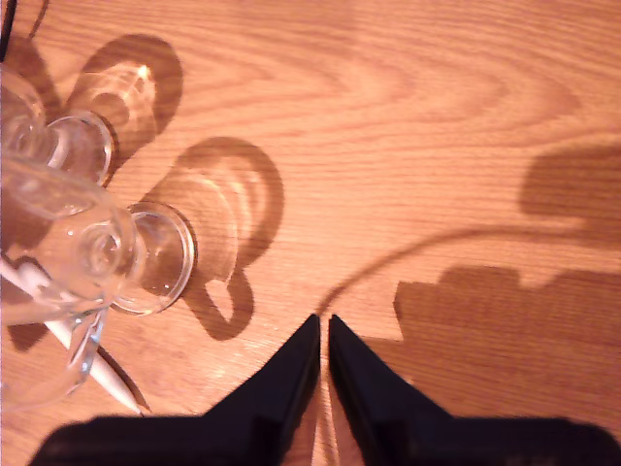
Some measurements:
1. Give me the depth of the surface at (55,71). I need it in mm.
Around 252 mm
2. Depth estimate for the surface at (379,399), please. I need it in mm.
Around 84 mm
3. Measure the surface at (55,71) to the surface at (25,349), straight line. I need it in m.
Around 0.154 m
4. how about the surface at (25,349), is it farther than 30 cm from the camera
No
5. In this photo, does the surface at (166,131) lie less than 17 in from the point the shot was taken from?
Yes
